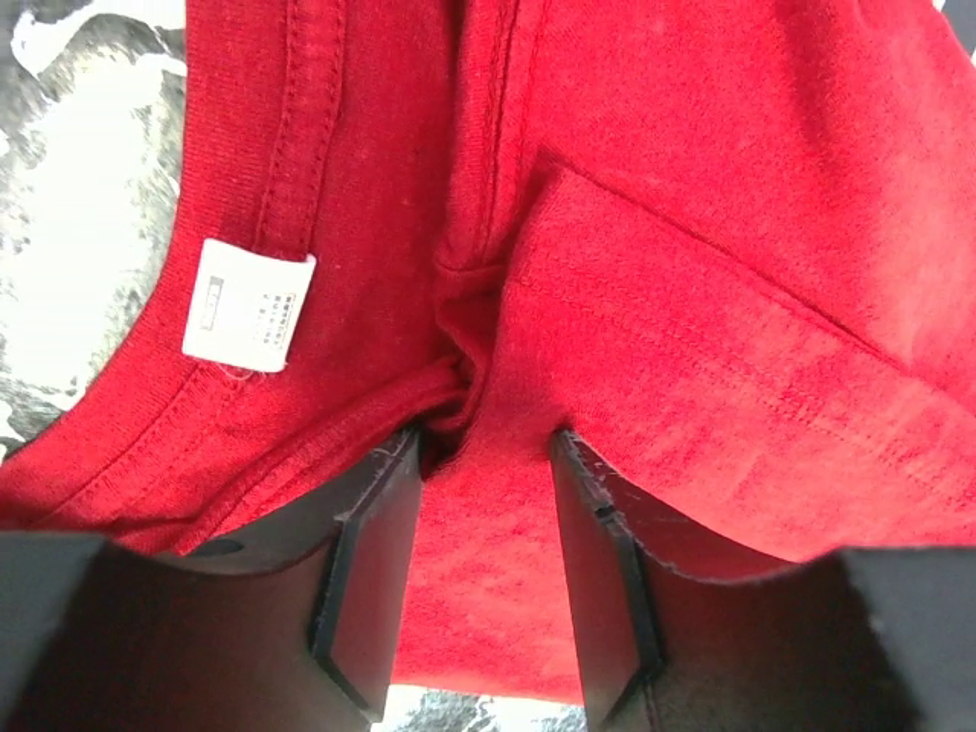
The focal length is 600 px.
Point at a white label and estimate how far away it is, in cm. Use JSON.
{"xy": [249, 296], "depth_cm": 11.9}
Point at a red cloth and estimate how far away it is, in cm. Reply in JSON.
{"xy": [696, 255], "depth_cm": 14.9}
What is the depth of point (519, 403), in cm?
14.6
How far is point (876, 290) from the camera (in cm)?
16.7
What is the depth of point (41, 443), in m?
0.12
